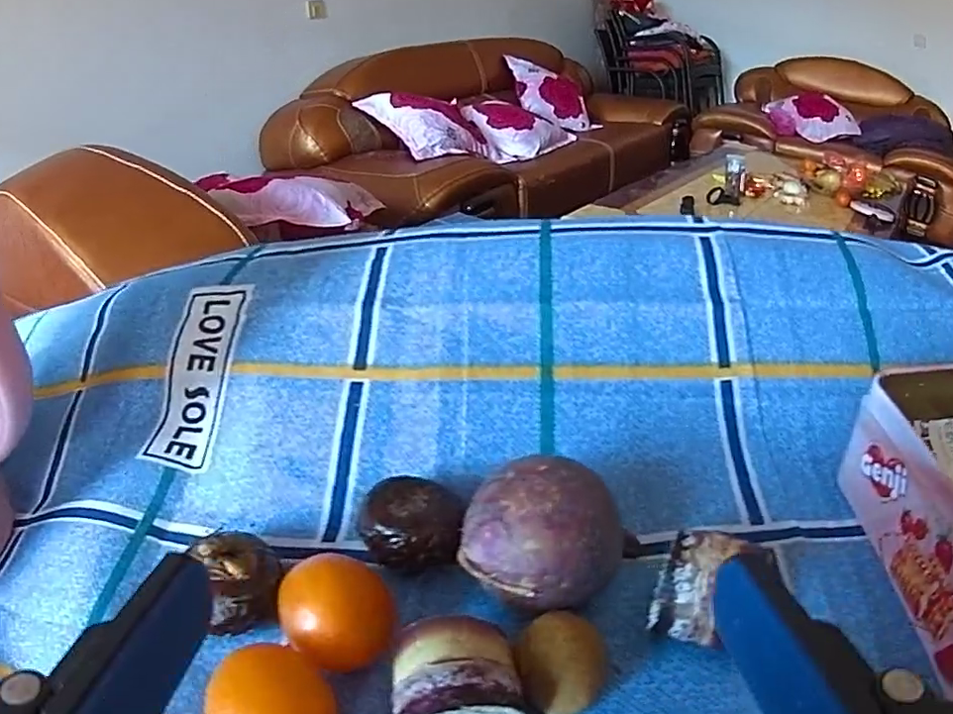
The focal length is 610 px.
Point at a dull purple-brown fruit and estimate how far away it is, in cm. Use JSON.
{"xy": [540, 532], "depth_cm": 15.9}
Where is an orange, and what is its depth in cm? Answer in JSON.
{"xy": [270, 711], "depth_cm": 13.0}
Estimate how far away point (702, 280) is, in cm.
26.0
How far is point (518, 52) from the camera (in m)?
2.87
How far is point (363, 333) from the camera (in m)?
0.27
